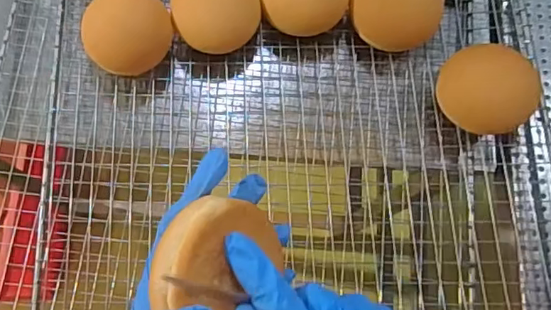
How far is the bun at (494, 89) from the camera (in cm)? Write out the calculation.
Edge pixels: (434, 89), (542, 89)
Actual size ≈ 11.4 cm
Size in pixels = 542 - 434 = 108 px
Focal length ≈ 520 px
Distance = focal length * actual size / size in pixels = 520 * 11.4 / 108 = 54.9 cm
